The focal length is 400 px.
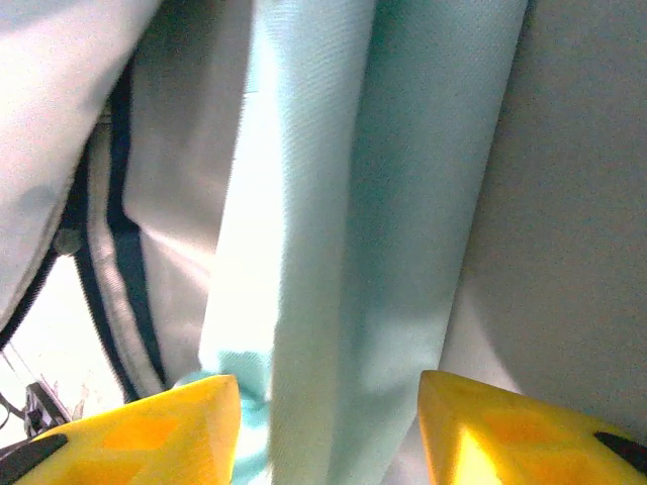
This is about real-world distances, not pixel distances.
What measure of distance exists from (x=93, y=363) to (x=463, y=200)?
41.6 cm

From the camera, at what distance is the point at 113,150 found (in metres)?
0.214

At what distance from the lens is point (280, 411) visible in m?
0.087

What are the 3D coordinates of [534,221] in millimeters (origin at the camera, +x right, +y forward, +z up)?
(49, 93, 5)

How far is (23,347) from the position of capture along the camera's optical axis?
1.637 feet

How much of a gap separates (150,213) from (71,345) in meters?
0.305

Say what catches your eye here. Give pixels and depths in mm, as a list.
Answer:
- light-blue pouch (343, 202): 83 mm

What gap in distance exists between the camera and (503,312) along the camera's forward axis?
3.90 inches

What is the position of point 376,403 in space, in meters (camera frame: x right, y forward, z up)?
(0.014, 0.108, -0.044)

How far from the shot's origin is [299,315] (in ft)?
0.278

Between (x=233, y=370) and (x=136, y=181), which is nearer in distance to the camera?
(x=233, y=370)

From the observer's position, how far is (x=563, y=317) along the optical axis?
0.091 metres

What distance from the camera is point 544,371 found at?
0.309ft

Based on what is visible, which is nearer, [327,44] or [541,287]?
[327,44]

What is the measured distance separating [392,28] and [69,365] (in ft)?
1.584

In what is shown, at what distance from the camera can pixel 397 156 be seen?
9.0cm

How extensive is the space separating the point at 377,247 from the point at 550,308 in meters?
0.043
